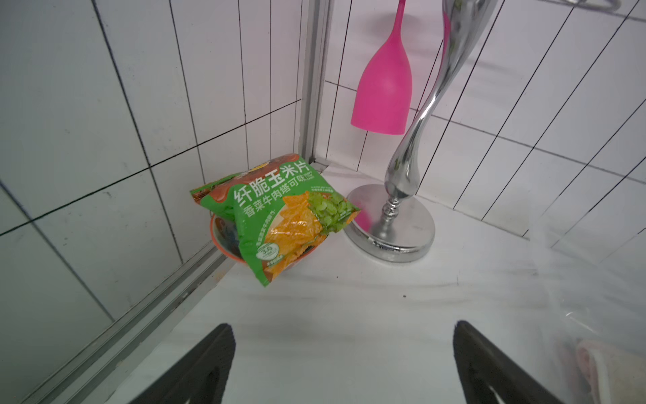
Q1. Estimate depth: the chrome stand at (x=391, y=229).
A. 0.192 m B. 0.114 m C. 0.067 m D. 0.324 m
A1. D

Q2. i need the depth for the green snack packet at (x=283, y=205)
A. 0.223 m B. 0.143 m
A2. A

Q3. Teleop here, how wide is the green snack packet at (x=283, y=205) so I can set the jaws?
A. 0.764 m B. 0.205 m C. 0.106 m D. 0.395 m
A3. C

